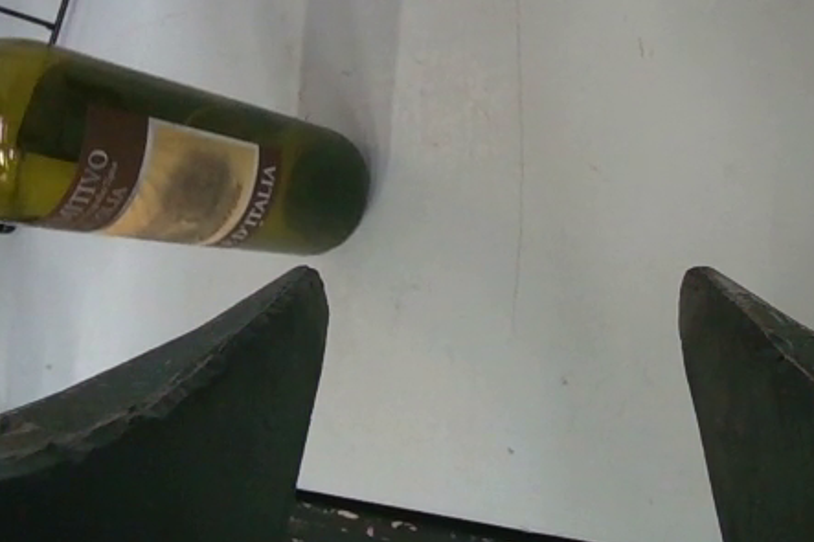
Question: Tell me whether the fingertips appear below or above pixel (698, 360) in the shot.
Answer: above

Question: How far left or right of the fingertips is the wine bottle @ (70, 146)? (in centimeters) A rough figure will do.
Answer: left by 16

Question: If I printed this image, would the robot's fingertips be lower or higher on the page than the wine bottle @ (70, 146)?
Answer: lower

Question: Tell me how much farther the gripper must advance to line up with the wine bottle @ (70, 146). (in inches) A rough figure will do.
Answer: 5

